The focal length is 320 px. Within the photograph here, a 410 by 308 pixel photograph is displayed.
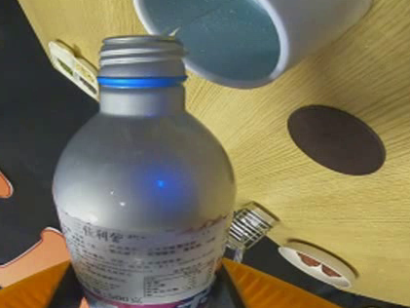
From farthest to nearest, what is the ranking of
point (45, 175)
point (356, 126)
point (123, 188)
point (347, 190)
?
1. point (45, 175)
2. point (347, 190)
3. point (356, 126)
4. point (123, 188)

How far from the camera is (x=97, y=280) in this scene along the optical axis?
101mm

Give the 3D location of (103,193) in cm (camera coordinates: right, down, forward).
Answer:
(-2.9, 1.3, 8.7)

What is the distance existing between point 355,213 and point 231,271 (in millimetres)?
205

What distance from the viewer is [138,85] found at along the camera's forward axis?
89 millimetres

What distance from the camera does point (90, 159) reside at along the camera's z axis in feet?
0.295

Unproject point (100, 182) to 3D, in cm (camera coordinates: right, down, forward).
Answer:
(-3.0, 1.0, 8.7)

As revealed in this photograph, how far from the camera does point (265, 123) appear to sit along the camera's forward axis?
0.904 feet

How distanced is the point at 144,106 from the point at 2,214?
73.2cm

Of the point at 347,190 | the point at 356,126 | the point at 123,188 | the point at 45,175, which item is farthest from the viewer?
the point at 45,175

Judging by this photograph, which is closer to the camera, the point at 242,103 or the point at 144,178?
the point at 144,178

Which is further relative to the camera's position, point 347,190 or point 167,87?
point 347,190

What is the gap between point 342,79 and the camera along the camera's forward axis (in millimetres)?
171

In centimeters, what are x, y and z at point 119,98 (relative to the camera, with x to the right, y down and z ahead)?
(-2.5, -1.9, 9.1)

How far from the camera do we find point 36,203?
665 mm

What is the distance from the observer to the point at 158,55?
0.289 feet

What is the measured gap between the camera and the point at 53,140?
0.694 m

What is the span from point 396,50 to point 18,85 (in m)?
0.792

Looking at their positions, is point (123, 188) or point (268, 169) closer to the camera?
point (123, 188)

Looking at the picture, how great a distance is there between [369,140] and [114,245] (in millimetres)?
180

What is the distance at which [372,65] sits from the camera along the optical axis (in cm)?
14.7

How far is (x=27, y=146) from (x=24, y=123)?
2.66 inches

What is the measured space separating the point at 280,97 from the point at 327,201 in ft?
0.483
